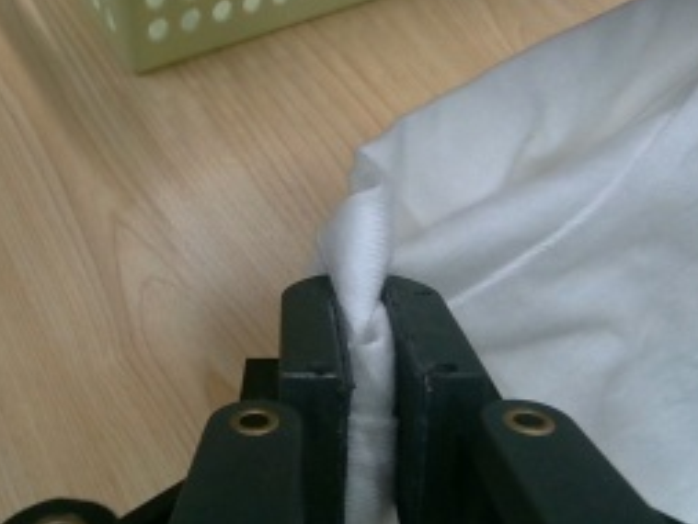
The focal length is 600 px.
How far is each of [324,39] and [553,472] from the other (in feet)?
0.875

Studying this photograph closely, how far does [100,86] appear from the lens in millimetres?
252

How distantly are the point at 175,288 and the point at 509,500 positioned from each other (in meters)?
0.170

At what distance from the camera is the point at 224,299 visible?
0.213 m

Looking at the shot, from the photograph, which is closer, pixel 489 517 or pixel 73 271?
pixel 489 517

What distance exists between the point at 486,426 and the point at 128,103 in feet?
0.749

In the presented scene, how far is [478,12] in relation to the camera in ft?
1.071

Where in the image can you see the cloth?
[630,233]

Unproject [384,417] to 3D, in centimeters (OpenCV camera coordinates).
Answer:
(0.5, 2.3, 8.9)

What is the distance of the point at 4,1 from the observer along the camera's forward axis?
266mm

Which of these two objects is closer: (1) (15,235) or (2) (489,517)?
(2) (489,517)

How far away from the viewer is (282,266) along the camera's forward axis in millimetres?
224

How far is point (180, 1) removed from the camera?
0.239 metres

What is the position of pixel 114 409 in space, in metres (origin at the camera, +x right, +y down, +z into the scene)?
(-0.075, 0.047, 0.185)

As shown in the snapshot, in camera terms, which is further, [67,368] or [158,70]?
[158,70]

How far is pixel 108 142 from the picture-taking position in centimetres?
23.8

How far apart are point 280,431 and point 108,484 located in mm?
134

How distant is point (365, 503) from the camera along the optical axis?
0.285ft
